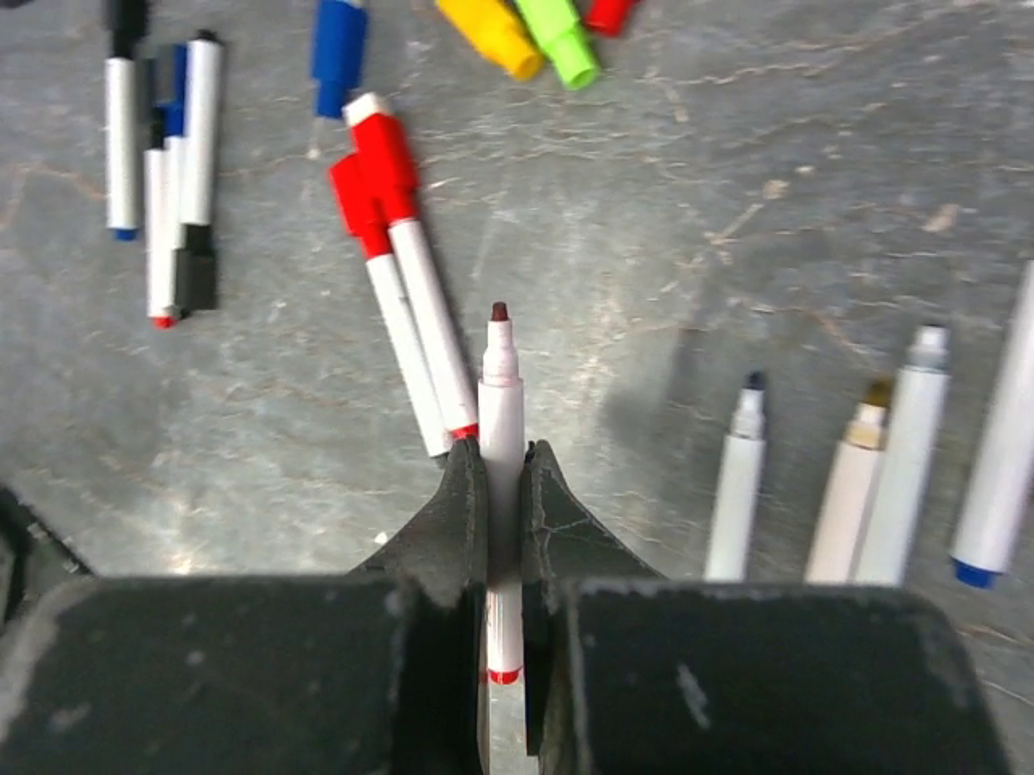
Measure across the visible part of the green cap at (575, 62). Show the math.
True size ≈ 1.4 cm
Opposite edges: (561, 35), (588, 85)
Size in pixels = √((588 − 561)² + (85 − 35)²) = 57 px
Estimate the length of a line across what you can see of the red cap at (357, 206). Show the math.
True size ≈ 3.3 cm
Opposite edges: (338, 161), (379, 256)
Size in pixels = √((379 − 338)² + (256 − 161)²) = 103 px
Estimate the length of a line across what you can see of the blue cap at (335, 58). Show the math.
True size ≈ 1.5 cm
Opposite edges: (312, 56), (360, 61)
Size in pixels = √((360 − 312)² + (61 − 56)²) = 48 px
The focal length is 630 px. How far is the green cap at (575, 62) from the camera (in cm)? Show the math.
Distance from the camera = focal length × true size / size in pixels = 630 × 1.4 / 57 = 15.5 cm
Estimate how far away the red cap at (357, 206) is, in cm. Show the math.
Distance from the camera = focal length × true size / size in pixels = 630 × 3.3 / 103 = 20.2 cm
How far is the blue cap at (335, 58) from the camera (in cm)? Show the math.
Distance from the camera = focal length × true size / size in pixels = 630 × 1.5 / 48 = 19.7 cm
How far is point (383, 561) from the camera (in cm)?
8.0
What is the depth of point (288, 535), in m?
0.248
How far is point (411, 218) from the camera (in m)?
0.197
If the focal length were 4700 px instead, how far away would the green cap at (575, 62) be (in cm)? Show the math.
Distance from the camera = focal length × true size / size in pixels = 4700 × 1.4 / 57 = 115.4 cm
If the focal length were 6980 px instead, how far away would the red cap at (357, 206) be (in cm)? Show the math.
Distance from the camera = focal length × true size / size in pixels = 6980 × 3.3 / 103 = 223.6 cm
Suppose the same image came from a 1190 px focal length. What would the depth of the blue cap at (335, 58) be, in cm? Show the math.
Distance from the camera = focal length × true size / size in pixels = 1190 × 1.5 / 48 = 37.2 cm
